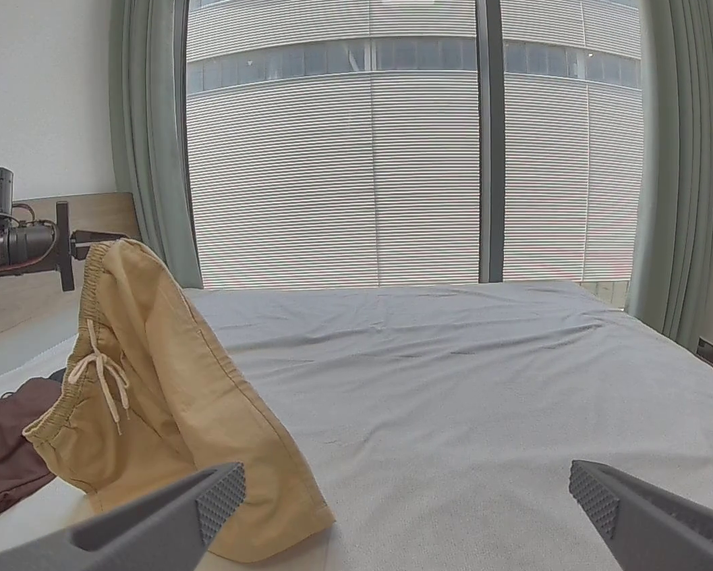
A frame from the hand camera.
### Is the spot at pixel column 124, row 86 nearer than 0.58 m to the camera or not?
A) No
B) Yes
A) No

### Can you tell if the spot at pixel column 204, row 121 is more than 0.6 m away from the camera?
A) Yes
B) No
A) Yes

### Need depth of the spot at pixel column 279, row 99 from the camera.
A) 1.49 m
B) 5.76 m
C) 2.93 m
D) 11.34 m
A) 1.49 m

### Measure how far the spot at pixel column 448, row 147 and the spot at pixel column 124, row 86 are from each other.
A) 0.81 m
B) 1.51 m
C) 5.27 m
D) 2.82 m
B) 1.51 m

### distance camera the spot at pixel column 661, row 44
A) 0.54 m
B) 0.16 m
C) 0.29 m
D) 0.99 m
D) 0.99 m

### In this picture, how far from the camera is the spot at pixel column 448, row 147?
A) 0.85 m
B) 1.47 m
B) 1.47 m

